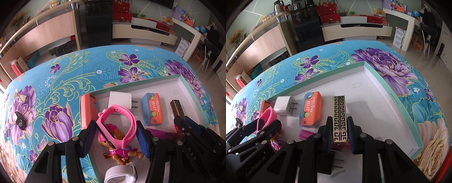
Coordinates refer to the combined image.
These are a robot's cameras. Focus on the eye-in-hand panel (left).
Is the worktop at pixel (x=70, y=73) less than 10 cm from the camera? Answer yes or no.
no

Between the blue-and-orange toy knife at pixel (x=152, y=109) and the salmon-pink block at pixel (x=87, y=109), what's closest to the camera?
the salmon-pink block

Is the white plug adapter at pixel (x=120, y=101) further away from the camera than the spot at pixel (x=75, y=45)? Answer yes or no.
no

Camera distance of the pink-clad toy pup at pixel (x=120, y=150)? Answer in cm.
11.7 cm

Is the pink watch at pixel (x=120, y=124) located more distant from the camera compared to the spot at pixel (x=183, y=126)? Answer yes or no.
yes

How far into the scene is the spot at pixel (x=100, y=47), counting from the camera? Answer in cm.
29.2 cm

